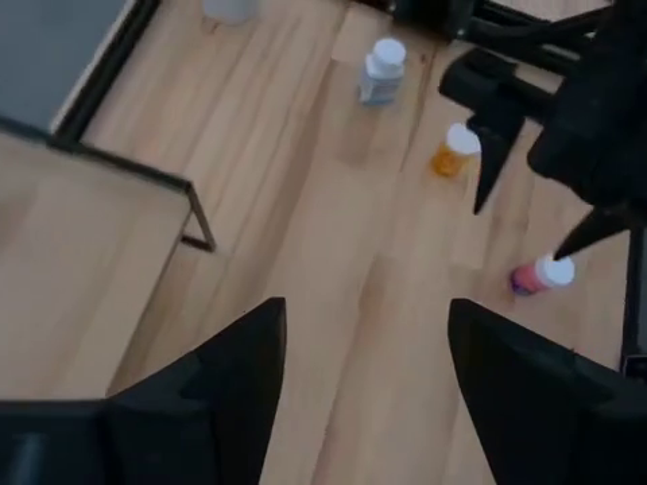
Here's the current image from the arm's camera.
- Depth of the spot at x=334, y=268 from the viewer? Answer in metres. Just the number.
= 0.526
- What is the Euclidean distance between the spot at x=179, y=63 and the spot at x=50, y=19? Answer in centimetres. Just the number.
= 134.6
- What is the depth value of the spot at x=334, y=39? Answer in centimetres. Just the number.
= 63.1
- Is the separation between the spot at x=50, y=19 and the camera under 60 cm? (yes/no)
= No.
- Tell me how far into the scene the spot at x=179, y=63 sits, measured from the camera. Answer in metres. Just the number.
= 0.586
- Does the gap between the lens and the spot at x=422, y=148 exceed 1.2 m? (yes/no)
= No.
